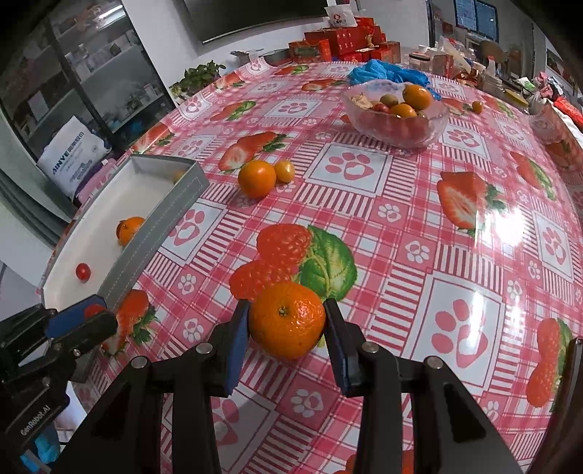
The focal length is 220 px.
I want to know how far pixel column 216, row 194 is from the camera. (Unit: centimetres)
The camera is 22.5cm from pixel column 216, row 194.
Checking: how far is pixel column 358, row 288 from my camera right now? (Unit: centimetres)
14.0cm, roughly.
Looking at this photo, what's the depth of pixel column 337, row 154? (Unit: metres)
Close to 0.214m.
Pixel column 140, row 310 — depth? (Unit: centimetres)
About 17.1cm.
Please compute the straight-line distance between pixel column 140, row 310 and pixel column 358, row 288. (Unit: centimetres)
I get 18.8cm.
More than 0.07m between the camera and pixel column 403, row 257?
Yep
